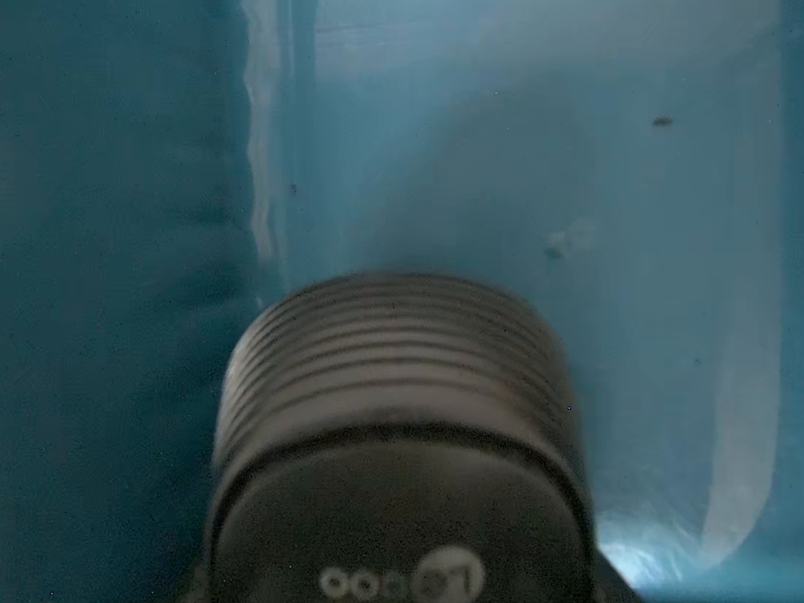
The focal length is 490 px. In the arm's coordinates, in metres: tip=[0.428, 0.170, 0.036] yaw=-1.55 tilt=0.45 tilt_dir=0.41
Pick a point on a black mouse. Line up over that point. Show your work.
Black mouse: at (400, 440)
Going straight down, the gripper lands at: (424, 499)
Offset right in the image ≈ 0.004 m
Offset up in the image ≈ 0.032 m
Image right, in the arm's axes = (cos(yaw), sin(yaw)) = (cos(-1.55), sin(-1.55)) = (0.021, -1.000)
Image up, in the arm's axes = (-sin(yaw), cos(yaw)) = (1.000, 0.021)
Move = offset right * image right + offset up * image up = 0.004 * (0.021, -1.000) + 0.032 * (1.000, 0.021) = (0.032, -0.003) m
Target = tip + move = (0.428, 0.170) + (0.032, -0.003) = (0.460, 0.167) m
Length of the move = sqrt(0.032^2 + (-0.003)^2) = 0.032 m
Lined up to begin with (within 0.02 m)? 0.032 >= 0.02, so no
